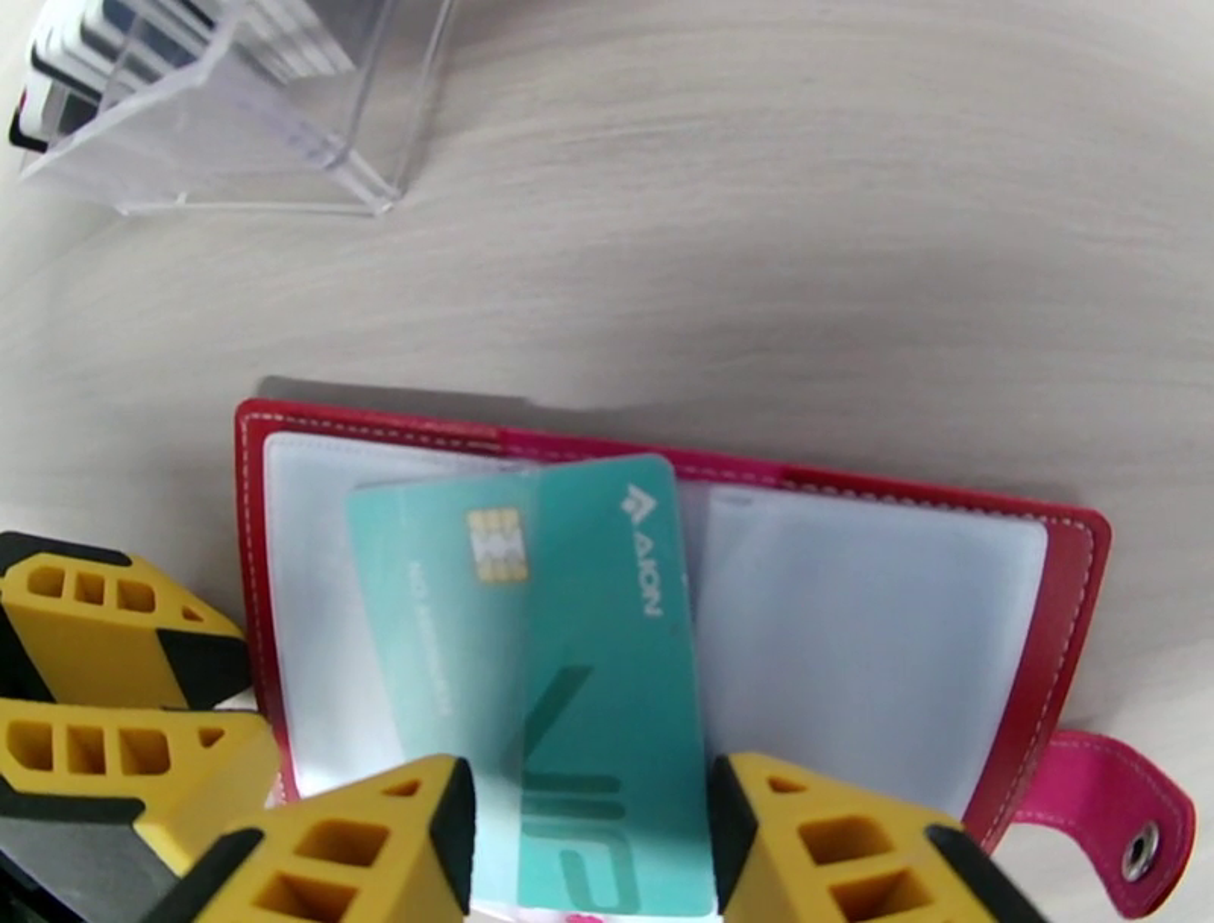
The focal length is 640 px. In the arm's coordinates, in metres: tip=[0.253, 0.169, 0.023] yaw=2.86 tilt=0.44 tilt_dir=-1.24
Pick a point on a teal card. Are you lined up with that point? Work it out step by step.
Teal card: at (607, 655)
Going straight down, the gripper lands at: (616, 788)
Offset right in the image ~ -0.001 m
Offset up in the image ~ 0.023 m
Image right, in the arm's axes = (cos(yaw), sin(yaw)) = (cos(2.86), sin(2.86)) = (-0.961, 0.278)
Image up, in the arm's axes = (-sin(yaw), cos(yaw)) = (-0.278, -0.961)
Move = offset right * image right + offset up * image up = -0.001 * (-0.961, 0.278) + 0.023 * (-0.278, -0.961) = (-0.005, -0.022) m
Goal = tip + move = (0.253, 0.169) + (-0.005, -0.022) = (0.248, 0.147) m
Distance to move = sqrt((-0.005)**2 + (-0.022)**2) = 0.023 m
Lined up (within 0.02 m)? 0.023 >= 0.02, so no
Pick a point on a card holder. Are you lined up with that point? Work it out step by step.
Card holder: at (1070, 609)
Going straight down, the gripper lands at: (616, 788)
Offset right in the image ~ 0.074 m
Offset up in the image ~ 0.026 m
Image right, in the arm's axes = (cos(yaw), sin(yaw)) = (cos(2.86), sin(2.86)) = (-0.961, 0.278)
Image up, in the arm's axes = (-sin(yaw), cos(yaw)) = (-0.278, -0.961)
Move = offset right * image right + offset up * image up = 0.074 * (-0.961, 0.278) + 0.026 * (-0.278, -0.961) = (-0.078, -0.004) m
Goal = tip + move = (0.253, 0.169) + (-0.078, -0.004) = (0.175, 0.165) m
Distance to move = sqrt((-0.078)**2 + (-0.004)**2) = 0.078 m
Lined up (within 0.02 m)? 0.078 >= 0.02, so no
